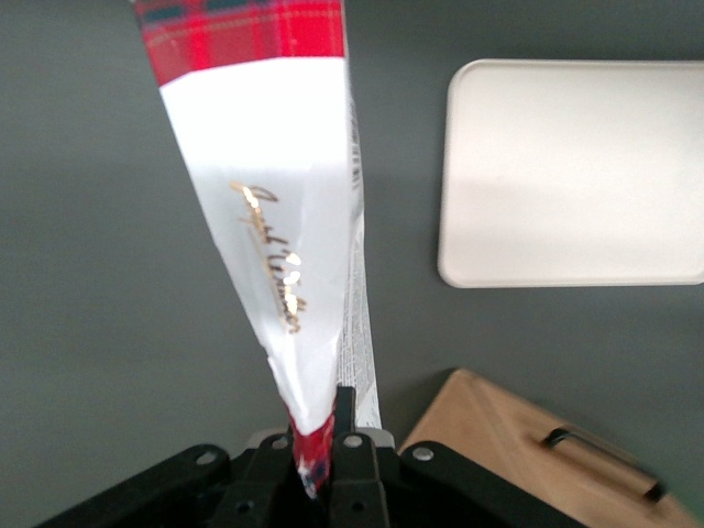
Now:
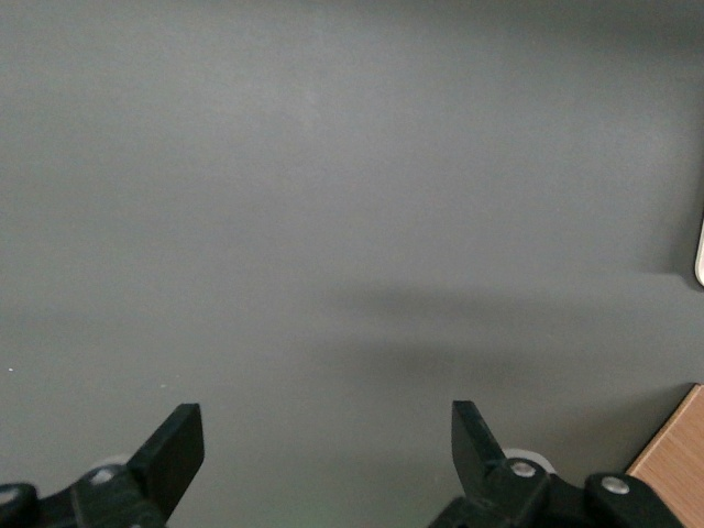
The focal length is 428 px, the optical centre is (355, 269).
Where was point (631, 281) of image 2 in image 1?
[382, 278]
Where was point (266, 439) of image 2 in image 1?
[51, 440]
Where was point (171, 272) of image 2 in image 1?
out of view
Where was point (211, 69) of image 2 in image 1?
out of view
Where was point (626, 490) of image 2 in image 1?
on the gripper
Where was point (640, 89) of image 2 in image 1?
[366, 92]
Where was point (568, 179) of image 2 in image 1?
hidden
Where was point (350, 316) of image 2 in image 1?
[112, 321]
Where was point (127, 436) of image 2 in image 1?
out of view
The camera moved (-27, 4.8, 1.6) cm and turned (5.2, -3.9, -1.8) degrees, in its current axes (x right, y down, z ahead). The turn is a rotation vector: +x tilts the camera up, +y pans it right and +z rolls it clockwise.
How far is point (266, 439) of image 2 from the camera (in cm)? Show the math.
In image 1: (51, 440)
Lens distortion: small
Without the rotation = (51, 440) rotated by (-5.2, 3.9, 1.8) degrees = (76, 468)
Parallax in x = 76 - 266 = -190 px
Pixels from centre = 76 - 355 = -279 px
Depth = (focal length · move right - pixels from centre · move ahead) / parallax = (428 · (-27) - (-279) · 1.6) / (-190) = (-11556 - (-446.4)) / (-190) = -11109.6 / (-190) = 58.5 cm
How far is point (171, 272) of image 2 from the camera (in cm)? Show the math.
In image 1: out of view, so can't triangulate
Depth by eye ≈ 53.4 cm
